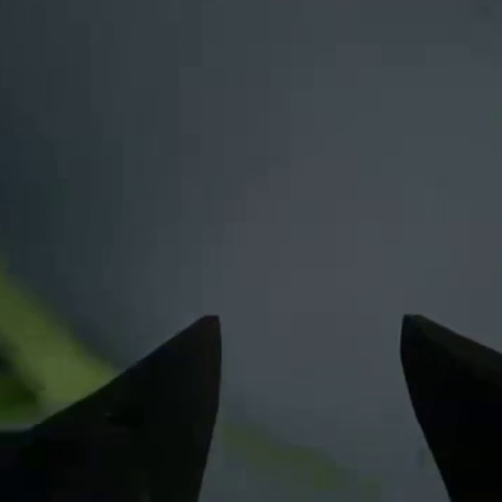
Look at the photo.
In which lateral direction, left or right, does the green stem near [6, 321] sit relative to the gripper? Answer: Left.
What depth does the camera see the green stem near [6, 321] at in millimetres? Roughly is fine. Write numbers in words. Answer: One hundred forty-three millimetres.
